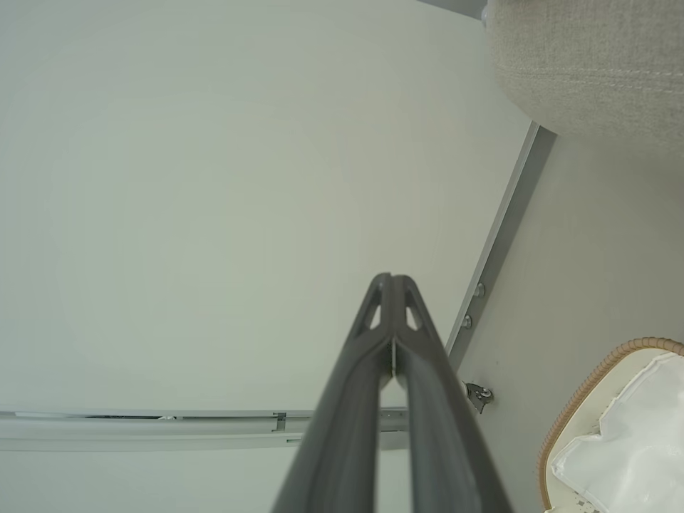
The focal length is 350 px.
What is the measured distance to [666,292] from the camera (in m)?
0.427

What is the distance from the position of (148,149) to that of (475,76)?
590 mm

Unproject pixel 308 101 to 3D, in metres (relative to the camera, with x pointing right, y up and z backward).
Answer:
(-0.056, 0.270, -0.631)

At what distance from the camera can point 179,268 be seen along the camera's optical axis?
0.746 metres

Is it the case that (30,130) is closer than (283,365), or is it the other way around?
(30,130)

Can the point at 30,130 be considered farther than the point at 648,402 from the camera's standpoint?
Yes

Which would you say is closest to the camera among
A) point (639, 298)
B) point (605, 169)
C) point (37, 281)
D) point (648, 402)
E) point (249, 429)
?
point (648, 402)

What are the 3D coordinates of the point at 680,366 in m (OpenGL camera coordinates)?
(0.348, -0.112, -0.300)

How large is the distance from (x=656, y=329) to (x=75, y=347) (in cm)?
111.5

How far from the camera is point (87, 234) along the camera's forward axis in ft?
2.304

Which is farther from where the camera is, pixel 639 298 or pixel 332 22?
pixel 332 22

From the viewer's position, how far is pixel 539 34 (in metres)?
0.257

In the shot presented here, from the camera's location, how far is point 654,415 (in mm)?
323

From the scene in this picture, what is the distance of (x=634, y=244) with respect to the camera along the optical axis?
49.2cm

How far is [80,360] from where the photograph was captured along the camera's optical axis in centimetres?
82.5

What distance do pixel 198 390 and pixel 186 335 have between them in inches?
6.86

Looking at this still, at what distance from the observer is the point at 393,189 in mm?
693

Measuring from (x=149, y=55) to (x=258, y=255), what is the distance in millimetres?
374

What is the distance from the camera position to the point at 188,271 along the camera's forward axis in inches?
29.52

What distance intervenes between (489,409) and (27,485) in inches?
41.40

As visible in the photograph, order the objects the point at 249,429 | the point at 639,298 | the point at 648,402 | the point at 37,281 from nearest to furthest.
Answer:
the point at 648,402, the point at 639,298, the point at 37,281, the point at 249,429

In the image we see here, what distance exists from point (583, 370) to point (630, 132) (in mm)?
505

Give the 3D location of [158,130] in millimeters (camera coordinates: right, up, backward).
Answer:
(-311, 214, -639)
